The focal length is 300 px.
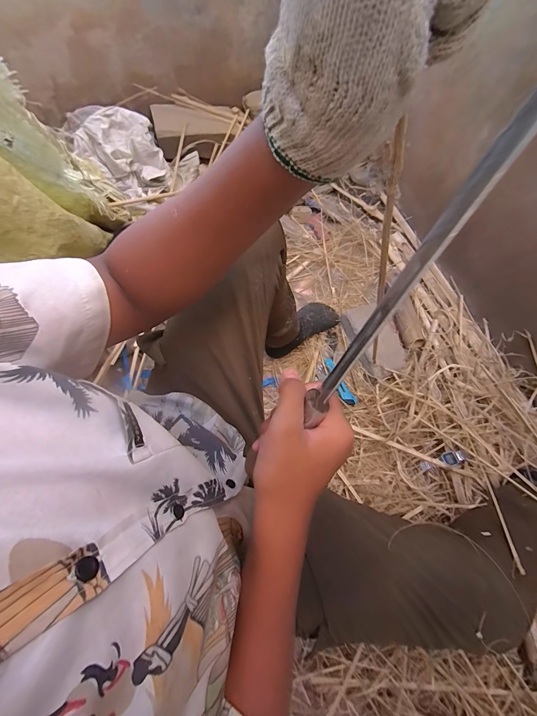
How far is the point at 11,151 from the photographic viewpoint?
457 mm

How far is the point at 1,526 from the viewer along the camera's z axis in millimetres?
142

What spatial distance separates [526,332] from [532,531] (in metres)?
0.437

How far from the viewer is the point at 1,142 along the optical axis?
0.438 m

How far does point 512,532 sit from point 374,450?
0.275m

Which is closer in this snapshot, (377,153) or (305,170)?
(305,170)

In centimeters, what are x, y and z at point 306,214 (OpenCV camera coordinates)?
(12.5, -47.3, 99.0)

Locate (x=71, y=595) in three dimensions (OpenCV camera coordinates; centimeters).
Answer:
(-9.5, 11.4, 14.4)

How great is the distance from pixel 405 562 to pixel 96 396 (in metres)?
0.428

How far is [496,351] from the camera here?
80.3 centimetres

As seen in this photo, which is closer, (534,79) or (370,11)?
(370,11)

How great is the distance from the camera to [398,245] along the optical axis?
3.146 feet

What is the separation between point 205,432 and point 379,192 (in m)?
1.077

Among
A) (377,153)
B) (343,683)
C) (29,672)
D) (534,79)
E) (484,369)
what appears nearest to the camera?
(29,672)

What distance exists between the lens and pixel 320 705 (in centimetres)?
54.3

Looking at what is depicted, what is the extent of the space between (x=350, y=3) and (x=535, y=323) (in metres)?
0.839

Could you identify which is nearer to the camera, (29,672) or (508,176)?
(29,672)

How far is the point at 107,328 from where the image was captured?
0.260 metres

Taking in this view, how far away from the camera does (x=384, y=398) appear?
0.759 metres

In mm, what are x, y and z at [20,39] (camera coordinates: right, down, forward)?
(-637, -818, 769)

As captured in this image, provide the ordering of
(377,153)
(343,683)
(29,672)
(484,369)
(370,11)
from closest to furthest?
(370,11)
(29,672)
(343,683)
(484,369)
(377,153)

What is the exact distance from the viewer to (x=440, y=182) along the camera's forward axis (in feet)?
2.654

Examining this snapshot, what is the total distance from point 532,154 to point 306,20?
0.766m
